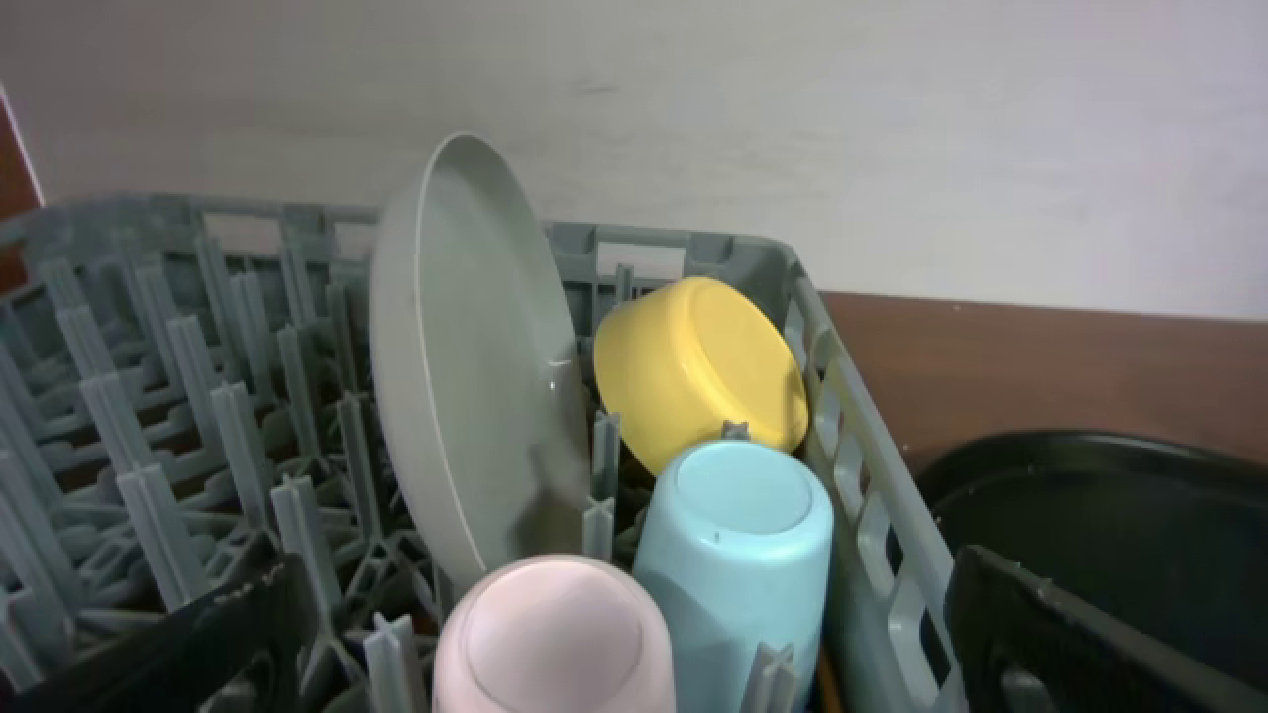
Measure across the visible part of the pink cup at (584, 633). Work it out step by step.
Actual size ≈ 5.7 cm
Opposite edges: (442, 633), (668, 633)
Size in the image = 668 - 442 = 226 px
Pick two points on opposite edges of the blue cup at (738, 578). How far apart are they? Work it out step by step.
Actual size ≈ 6.2 cm
Opposite edges: (633, 568), (826, 587)
Size in the image = sqrt((826 - 633)^2 + (587 - 568)^2) = 194 px
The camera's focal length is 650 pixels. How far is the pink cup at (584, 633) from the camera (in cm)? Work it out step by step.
Depth = focal length * actual size / size in the image = 650 * 5.7 / 226 = 16.4 cm
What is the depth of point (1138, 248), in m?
0.61
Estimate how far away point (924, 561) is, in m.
0.20
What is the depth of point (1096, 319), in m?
0.62
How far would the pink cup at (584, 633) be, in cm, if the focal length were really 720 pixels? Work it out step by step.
Depth = focal length * actual size / size in the image = 720 * 5.7 / 226 = 18.2 cm
